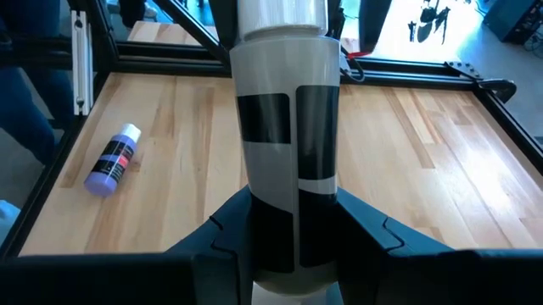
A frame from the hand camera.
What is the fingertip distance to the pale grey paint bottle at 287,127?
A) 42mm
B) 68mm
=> A
